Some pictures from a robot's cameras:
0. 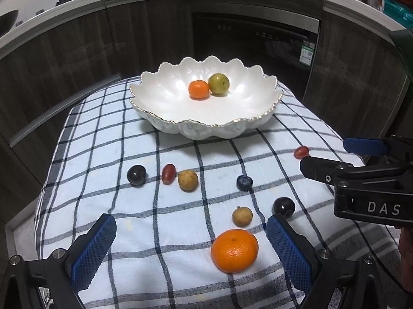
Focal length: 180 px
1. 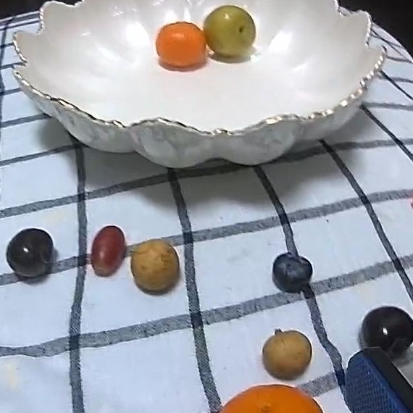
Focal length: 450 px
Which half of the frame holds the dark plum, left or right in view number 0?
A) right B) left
A)
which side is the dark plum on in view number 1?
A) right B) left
A)
